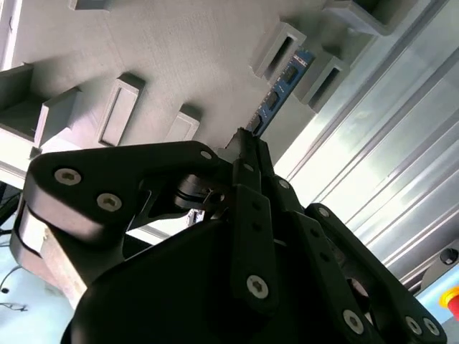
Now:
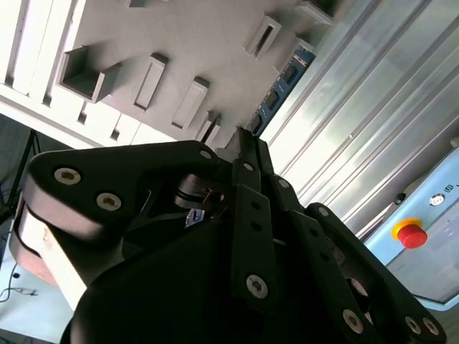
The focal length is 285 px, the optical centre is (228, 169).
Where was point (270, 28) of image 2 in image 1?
[288, 40]
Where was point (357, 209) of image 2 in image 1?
[389, 262]
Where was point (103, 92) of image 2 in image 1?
[54, 128]
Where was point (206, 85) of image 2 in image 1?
[197, 118]
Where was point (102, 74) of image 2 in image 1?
[44, 106]
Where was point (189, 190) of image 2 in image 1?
moved
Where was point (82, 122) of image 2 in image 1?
hidden
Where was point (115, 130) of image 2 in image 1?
hidden
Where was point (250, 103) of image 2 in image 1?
hidden
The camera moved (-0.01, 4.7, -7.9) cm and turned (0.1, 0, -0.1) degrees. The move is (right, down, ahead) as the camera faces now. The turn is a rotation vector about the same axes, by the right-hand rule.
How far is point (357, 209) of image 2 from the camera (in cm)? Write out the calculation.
In image 1: (389, 262)
Lens distortion: small
Without the rotation = (389, 262) rotated by (-0.1, 0, 0.1) degrees = (389, 263)
Disparity in y = 263 - 209 = 54 px
Pixels from centre = 263 - 169 = 94 px
Depth = (focal length × move down - pixels from centre × move ahead) / disparity = (285 × 4.7 - 94 × (-7.9)) / 54 = (1339.5 - (-742.6)) / 54 = 2082.1 / 54 = 38.6 cm
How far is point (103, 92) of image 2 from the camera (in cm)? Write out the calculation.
In image 1: (54, 128)
Lens distortion: small
Without the rotation = (54, 128) rotated by (-0.1, 0, 0.1) degrees = (54, 128)
Disparity in x = 54 - 103 = -49 px
Pixels from centre = 54 - 228 = -174 px
Depth = (focal length × move right - pixels from centre × move ahead) / disparity = (285 × (-0.01) - (-174) × (-7.9)) / (-49) = (-2.85 - 1374.6) / (-49) = -1377.45 / (-49) = 28.1 cm
